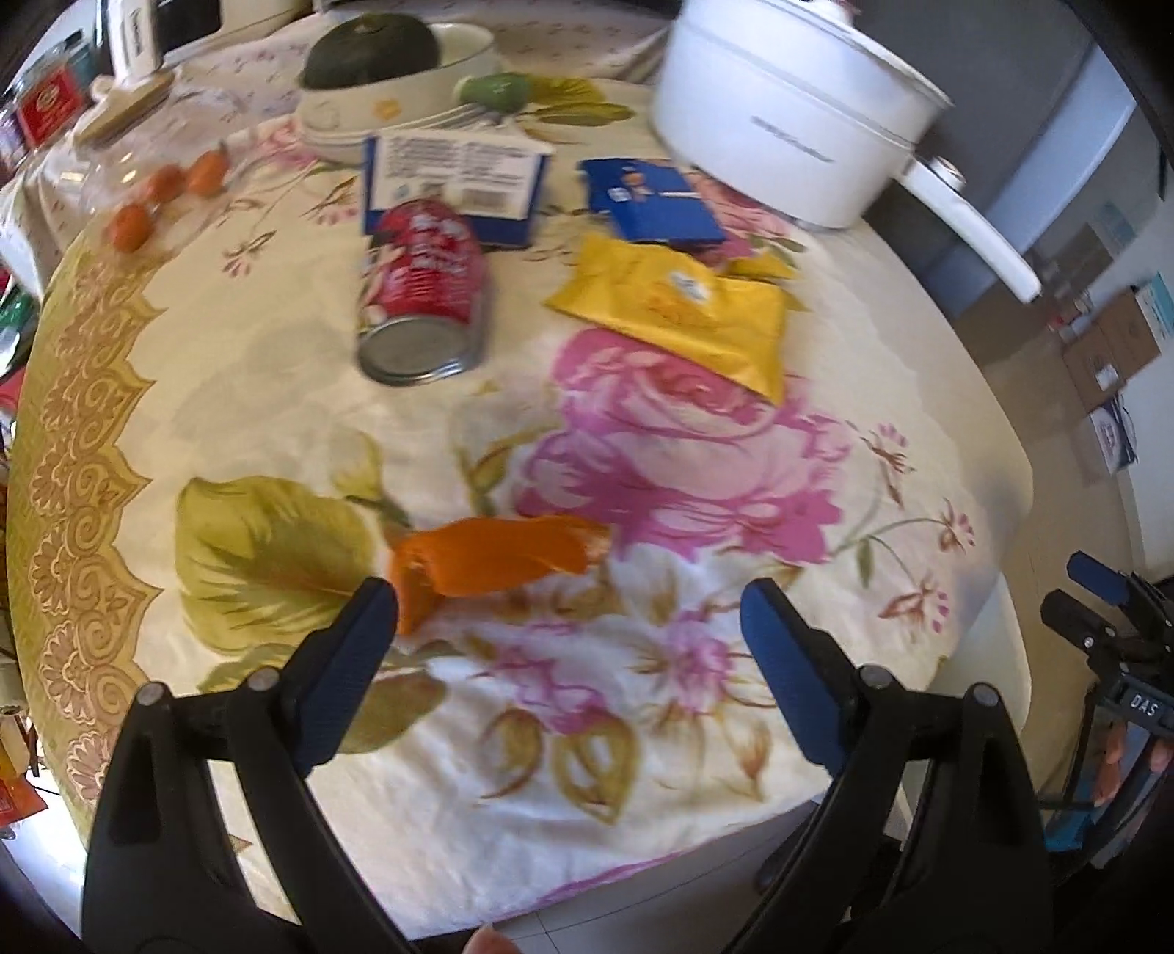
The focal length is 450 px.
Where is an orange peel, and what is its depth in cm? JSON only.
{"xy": [499, 561], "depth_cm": 13.6}
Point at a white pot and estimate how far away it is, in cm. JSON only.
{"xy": [777, 114], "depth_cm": 20.7}
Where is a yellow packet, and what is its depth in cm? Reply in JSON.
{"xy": [678, 312], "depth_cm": 21.4}
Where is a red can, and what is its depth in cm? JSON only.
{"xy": [422, 290], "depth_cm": 15.4}
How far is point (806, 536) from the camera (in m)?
0.19
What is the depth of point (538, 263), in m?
0.23
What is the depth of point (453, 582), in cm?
13.2
